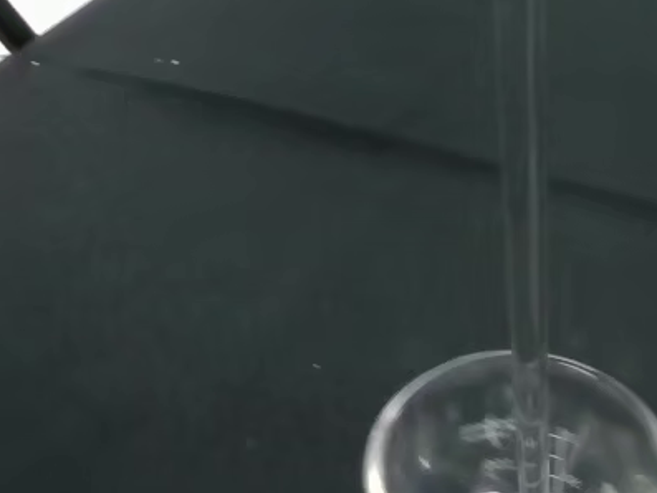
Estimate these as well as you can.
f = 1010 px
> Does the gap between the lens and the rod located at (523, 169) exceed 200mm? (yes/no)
Yes
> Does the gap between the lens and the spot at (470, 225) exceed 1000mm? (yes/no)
No
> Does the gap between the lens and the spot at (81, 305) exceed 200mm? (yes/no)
Yes
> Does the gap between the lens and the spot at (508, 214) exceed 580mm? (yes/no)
No
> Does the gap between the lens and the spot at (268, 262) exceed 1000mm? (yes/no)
No
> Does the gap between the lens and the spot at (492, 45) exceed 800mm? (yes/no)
No
